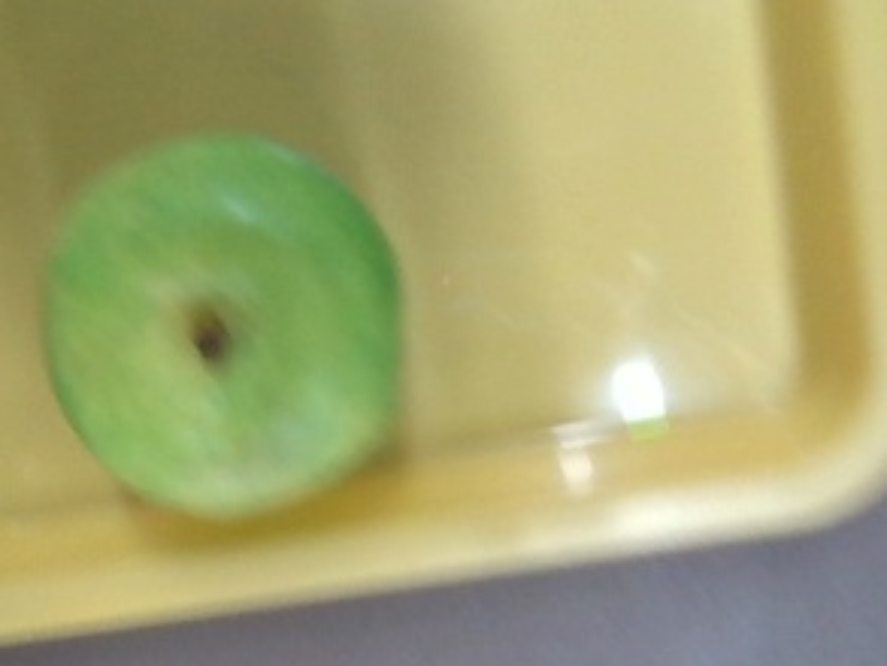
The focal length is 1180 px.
- How wide does the green apple measure in centimeters? Round it.
- Best guess: 7 cm.
